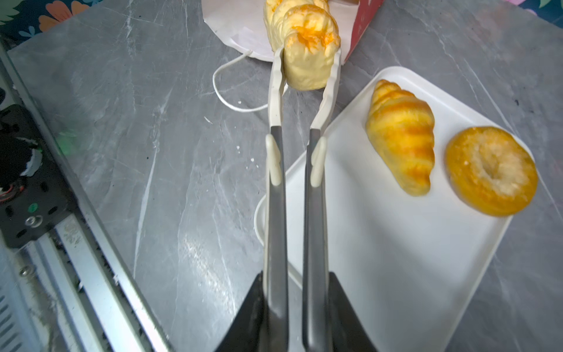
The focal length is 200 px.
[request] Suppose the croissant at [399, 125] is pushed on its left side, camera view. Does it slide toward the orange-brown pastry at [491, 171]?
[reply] yes
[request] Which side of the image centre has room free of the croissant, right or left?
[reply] left
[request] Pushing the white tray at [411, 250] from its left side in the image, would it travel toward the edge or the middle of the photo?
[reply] the edge
